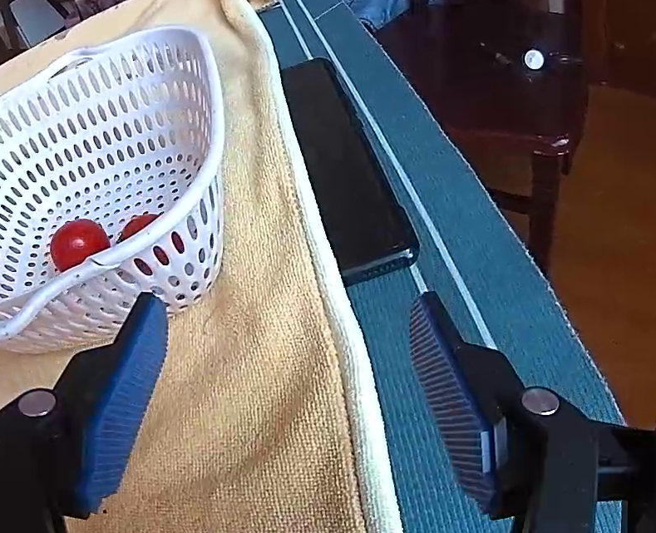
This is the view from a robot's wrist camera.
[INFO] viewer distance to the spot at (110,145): 11 inches.
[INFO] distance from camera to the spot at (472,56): 30 inches.
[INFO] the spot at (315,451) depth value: 6 inches.
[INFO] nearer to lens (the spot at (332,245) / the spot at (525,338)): The spot at (525,338).
